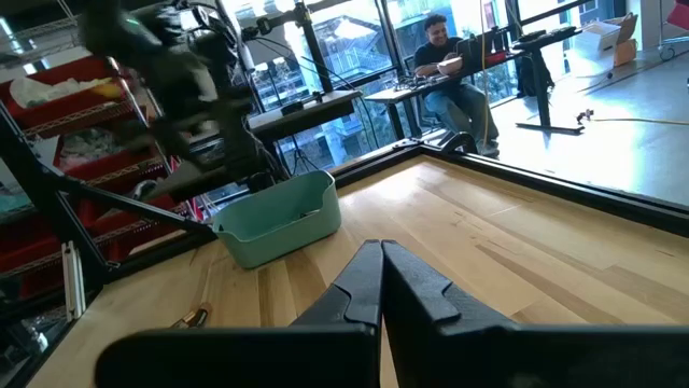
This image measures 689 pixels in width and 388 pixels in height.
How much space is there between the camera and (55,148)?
2079 mm

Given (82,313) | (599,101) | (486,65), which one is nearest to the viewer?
(82,313)

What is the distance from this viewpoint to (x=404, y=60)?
11.555 feet

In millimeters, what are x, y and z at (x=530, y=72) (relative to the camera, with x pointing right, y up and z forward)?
(1741, 1193, 3380)

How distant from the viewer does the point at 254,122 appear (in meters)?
1.24

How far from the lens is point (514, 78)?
3.51 meters

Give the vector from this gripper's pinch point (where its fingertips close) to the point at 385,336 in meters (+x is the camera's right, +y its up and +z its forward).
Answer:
(0.021, -0.112, 0.213)

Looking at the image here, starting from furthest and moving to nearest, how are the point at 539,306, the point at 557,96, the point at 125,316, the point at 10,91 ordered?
the point at 557,96 > the point at 10,91 > the point at 125,316 > the point at 539,306

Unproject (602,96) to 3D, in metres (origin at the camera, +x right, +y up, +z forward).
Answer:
(2.520, 0.993, 3.476)

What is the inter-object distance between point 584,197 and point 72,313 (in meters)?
0.80

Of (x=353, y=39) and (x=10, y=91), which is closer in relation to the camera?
(x=10, y=91)

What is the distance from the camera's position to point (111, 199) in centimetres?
65.8

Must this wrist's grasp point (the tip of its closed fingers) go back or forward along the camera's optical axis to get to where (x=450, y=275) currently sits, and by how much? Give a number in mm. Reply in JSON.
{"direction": "forward", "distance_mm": 271}

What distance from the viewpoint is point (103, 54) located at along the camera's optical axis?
1.322 feet

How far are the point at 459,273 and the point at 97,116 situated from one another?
2378 mm

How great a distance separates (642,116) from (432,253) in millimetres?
3236

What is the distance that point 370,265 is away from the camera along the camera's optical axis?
0.277 feet

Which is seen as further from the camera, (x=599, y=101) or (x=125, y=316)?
(x=599, y=101)

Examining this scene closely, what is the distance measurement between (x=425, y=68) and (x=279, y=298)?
8.400 feet

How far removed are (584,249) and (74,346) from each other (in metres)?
0.67

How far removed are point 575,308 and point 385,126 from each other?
9.661ft

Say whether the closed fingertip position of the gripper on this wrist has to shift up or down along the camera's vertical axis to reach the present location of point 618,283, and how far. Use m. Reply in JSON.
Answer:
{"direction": "down", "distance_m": 0.058}

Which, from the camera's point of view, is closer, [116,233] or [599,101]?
[116,233]

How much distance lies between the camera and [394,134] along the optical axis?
9.725 ft

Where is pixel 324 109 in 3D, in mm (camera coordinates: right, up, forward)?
(-88, 284, 1155)

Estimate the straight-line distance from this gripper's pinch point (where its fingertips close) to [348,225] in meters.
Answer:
0.47

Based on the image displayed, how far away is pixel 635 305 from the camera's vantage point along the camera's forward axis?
27.4 centimetres
